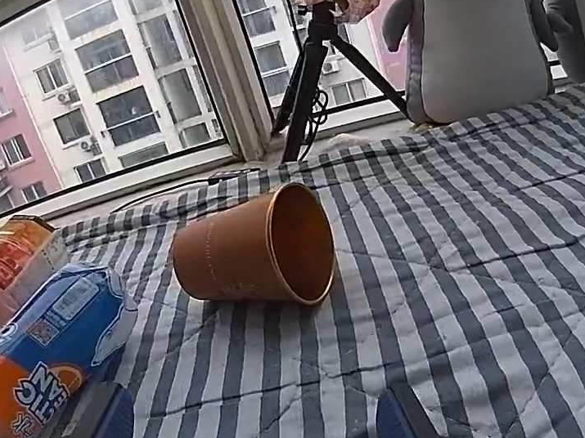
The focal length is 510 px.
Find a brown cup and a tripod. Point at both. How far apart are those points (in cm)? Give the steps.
Brown cup: at (271, 245), depth ≈ 27.1 cm
Tripod: at (321, 35), depth ≈ 49.9 cm
Difference across the image ≈ 24.1 cm
Depth difference = 49.9 − 27.1 = 22.8 cm
Straight-line distance = √(difference across the image² + depth difference²) = √(24.1² + 22.8²) = 33.2 cm
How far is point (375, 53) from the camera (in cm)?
56.4
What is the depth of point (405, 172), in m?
0.433
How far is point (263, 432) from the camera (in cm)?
22.9
